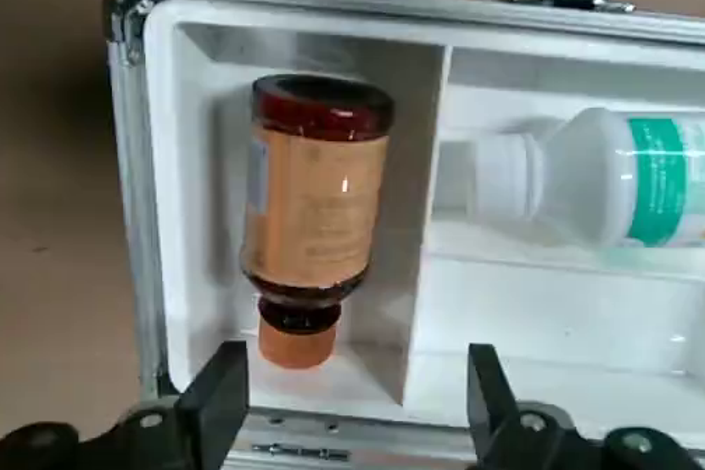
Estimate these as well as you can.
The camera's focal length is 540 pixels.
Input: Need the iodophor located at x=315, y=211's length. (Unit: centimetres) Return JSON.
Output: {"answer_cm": 10.2}
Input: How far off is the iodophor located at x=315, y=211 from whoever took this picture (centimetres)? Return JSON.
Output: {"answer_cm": 16.1}
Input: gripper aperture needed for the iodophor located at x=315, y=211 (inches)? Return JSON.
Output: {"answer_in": 1.6}
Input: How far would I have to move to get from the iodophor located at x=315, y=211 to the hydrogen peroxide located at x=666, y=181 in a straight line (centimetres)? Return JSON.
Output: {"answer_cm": 10.1}
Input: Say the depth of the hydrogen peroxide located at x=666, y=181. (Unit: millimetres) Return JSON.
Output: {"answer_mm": 153}
